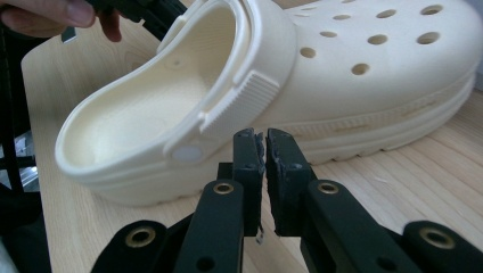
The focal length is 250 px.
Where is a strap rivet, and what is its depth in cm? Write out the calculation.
Pixel: (188, 154)
Edges: (172, 154), (202, 154)
Size in pixels = 202 − 172 = 30 px
Physical size ≈ 1.7 cm
Distance = focal length × physical size / size in pixels = 250 × 1.7 / 30 = 14.2 cm
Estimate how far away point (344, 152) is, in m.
0.16
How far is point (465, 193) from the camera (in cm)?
13.6
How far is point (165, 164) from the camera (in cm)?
14.8
